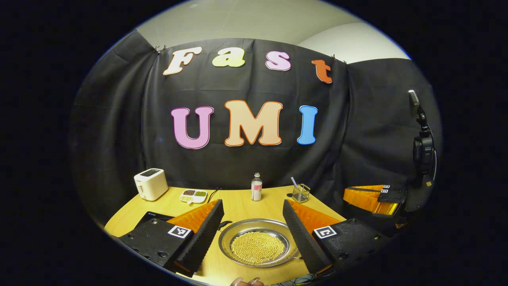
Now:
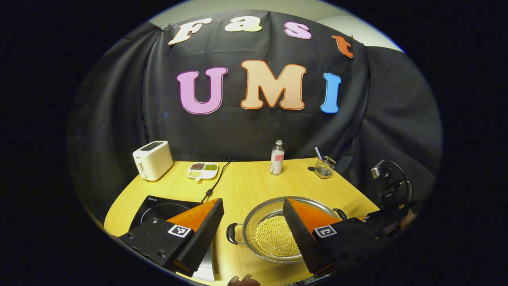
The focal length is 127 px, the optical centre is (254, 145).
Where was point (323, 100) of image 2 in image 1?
[299, 133]
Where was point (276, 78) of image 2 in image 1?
[255, 116]
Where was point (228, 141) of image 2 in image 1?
[215, 172]
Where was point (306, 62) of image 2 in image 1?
[283, 97]
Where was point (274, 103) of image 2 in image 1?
[253, 141]
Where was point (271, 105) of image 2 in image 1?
[251, 142]
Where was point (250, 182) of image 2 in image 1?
[233, 207]
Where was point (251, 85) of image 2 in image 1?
[233, 125]
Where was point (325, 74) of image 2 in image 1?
[301, 107]
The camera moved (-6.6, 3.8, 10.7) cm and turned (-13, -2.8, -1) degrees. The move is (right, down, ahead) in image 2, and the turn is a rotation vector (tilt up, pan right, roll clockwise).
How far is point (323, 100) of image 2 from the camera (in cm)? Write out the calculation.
In image 1: (299, 133)
Lens distortion: too large to triangulate
Depth ~ 58.8 cm
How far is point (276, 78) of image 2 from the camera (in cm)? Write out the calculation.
In image 1: (255, 116)
Lens distortion: too large to triangulate
Depth ~ 54.7 cm
